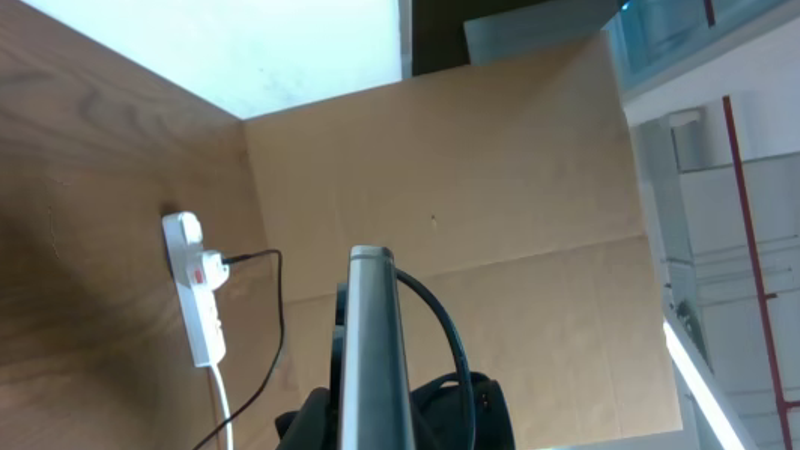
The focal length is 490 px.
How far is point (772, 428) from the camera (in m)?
2.656
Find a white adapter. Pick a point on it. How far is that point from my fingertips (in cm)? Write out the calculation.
Where the fingertips would meet: at (358, 414), depth ≈ 9.5 cm
White adapter: at (200, 271), depth ≈ 61.7 cm
Forward = object depth − fingertip depth = 61.7 − 9.5 = 52.2 cm
Right of the fingertips ≈ -20.4 cm
Down from the fingertips ≈ 0.4 cm
Distance = √(forward² + right² + down²) = √(52.2² + (-20.4)² + 0.4²) = 56.0 cm
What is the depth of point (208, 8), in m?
0.542
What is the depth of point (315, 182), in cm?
104.6
